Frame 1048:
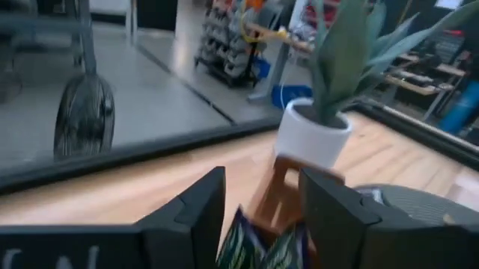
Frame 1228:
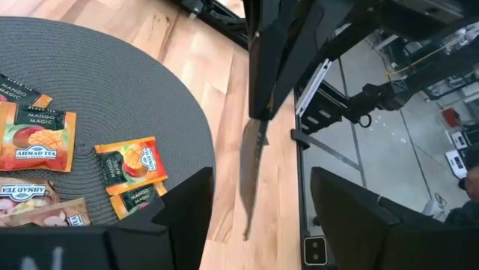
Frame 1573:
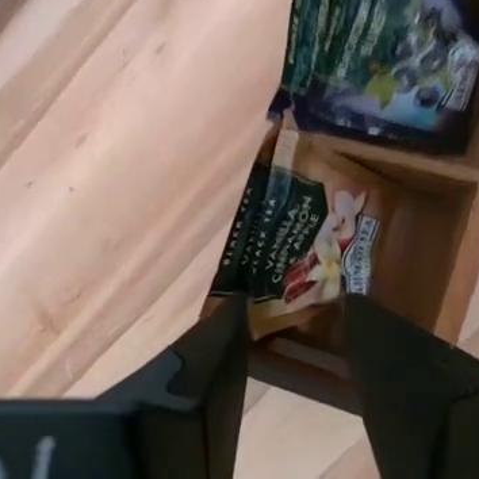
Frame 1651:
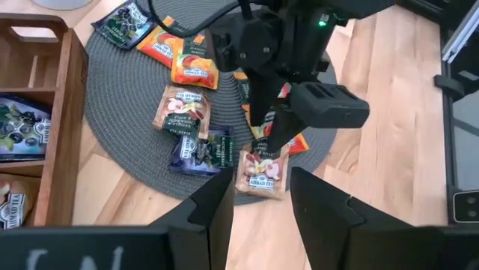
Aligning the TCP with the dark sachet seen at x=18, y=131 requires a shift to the left.
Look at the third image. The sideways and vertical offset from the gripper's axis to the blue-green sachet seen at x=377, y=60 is 0.032 metres to the right and 0.062 metres up.
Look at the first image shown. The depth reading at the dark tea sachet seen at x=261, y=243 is 0.152 metres.
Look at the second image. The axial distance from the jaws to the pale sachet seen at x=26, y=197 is 0.100 metres.
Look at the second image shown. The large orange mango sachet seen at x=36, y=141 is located 0.274 metres from the end effector's fingertips.
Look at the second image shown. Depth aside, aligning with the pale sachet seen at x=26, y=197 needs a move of 0.217 metres to the left and 0.078 metres down.
